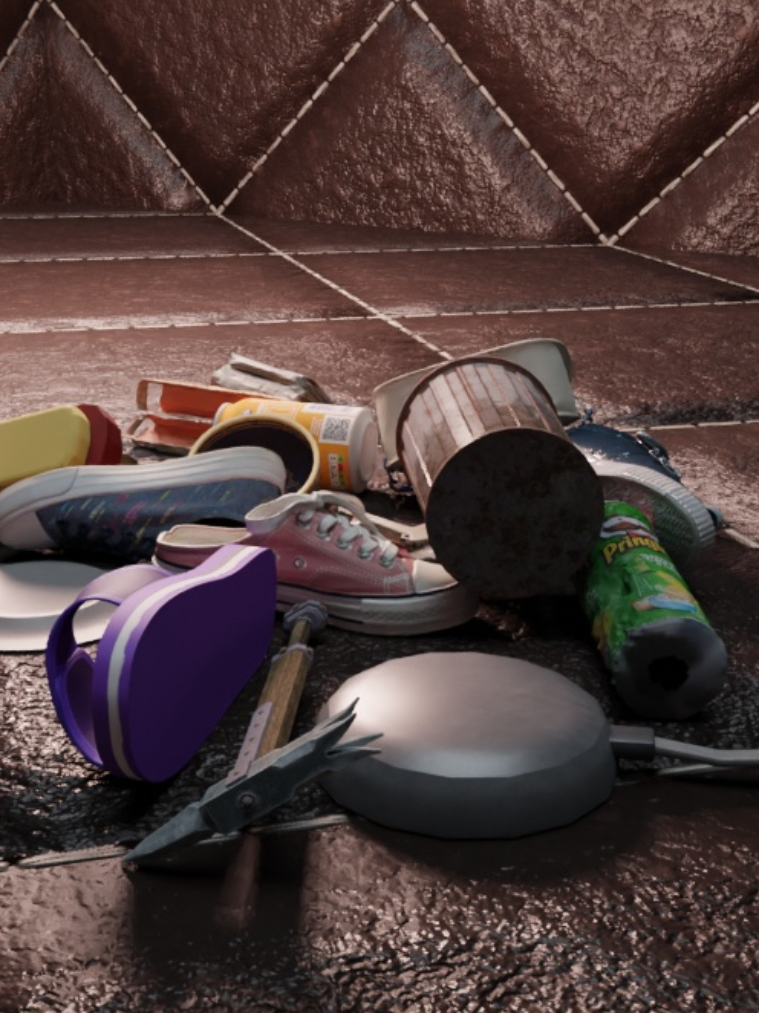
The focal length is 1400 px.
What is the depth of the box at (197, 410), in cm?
140.2
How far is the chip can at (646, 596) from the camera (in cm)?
94.9
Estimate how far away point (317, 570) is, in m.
0.97
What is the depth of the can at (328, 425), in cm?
130.1
